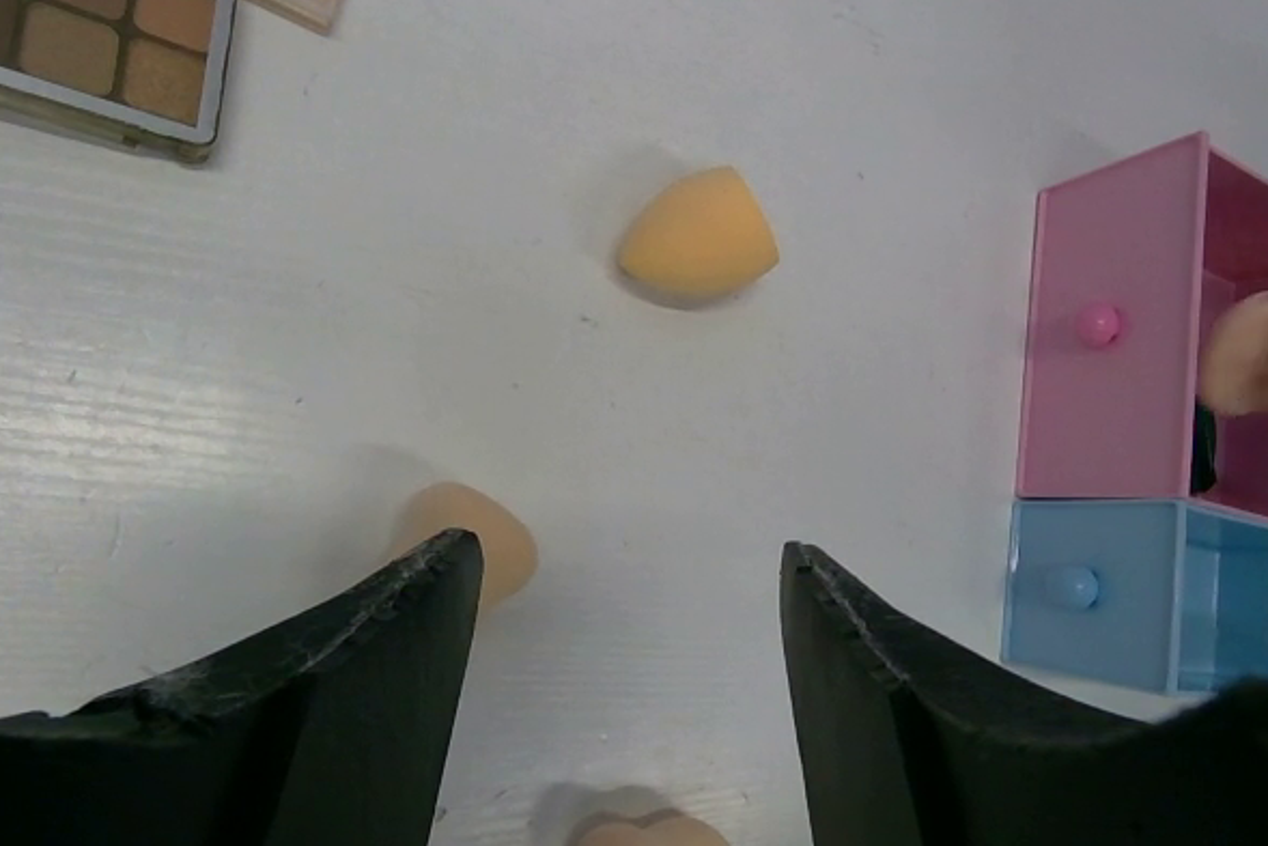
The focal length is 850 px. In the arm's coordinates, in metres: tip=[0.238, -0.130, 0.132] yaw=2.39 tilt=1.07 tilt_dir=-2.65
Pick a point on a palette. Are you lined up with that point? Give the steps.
Palette: pixel (102, 35)
Spot straight below the gripper: (431, 550)
Gap right in the picture ≈ -0.091 m
Gap up in the picture ≈ 0.127 m
Picture right, in the arm's axes = (cos(yaw), sin(yaw)) = (cos(2.39), sin(2.39)) = (-0.731, 0.683)
Picture up, in the arm's axes = (-sin(yaw), cos(yaw)) = (-0.683, -0.731)
Move = gap right · picture right + gap up · picture up = -0.091 · (-0.731, 0.683) + 0.127 · (-0.683, -0.731) = (-0.020, -0.155) m
Goal = tip + move = (0.238, -0.130) + (-0.020, -0.155) = (0.218, -0.285) m
Distance to move = √((-0.020)² + (-0.155)²) = 0.156 m
Lined up (within 0.02 m)? 0.156 ≥ 0.02, so no
